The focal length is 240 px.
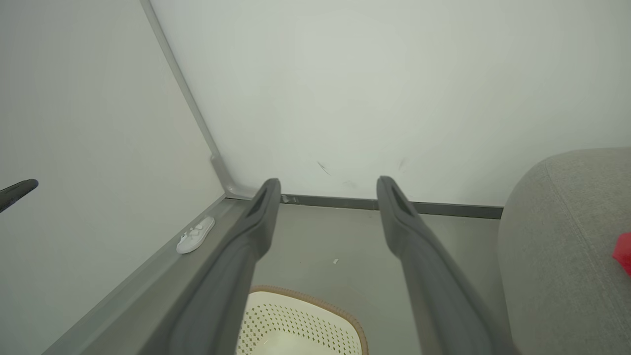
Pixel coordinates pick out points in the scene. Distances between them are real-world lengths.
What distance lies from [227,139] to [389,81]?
0.60m

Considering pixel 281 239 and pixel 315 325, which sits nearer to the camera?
pixel 315 325

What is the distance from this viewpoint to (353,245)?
0.71 m

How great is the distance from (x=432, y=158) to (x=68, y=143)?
35.83 inches

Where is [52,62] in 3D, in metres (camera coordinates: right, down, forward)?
(-0.598, -0.259, 0.522)

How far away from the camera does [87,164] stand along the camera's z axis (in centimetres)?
59.7

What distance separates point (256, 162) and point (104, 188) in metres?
0.45

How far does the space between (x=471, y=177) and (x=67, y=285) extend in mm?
1057

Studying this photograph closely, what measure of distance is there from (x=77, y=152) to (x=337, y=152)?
67.6cm

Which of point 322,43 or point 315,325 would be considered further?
point 322,43

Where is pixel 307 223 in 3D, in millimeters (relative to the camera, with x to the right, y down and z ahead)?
(-24, 163, 844)

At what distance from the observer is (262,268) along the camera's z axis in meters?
0.72

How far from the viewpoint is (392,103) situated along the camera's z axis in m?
0.60

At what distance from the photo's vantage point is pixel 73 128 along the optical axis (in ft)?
1.86

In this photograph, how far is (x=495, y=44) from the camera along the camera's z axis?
0.46 metres

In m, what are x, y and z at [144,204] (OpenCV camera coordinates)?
(-0.513, 0.087, 0.727)

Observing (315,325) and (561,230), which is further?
(315,325)

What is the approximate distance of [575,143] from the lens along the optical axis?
50.0 centimetres

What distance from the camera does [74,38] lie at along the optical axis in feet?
1.81

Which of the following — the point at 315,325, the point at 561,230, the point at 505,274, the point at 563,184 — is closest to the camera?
the point at 561,230

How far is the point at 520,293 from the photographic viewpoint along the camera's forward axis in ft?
1.06

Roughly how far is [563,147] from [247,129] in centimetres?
84.7

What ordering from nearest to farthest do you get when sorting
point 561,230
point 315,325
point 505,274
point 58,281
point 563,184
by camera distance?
point 561,230 → point 563,184 → point 505,274 → point 315,325 → point 58,281
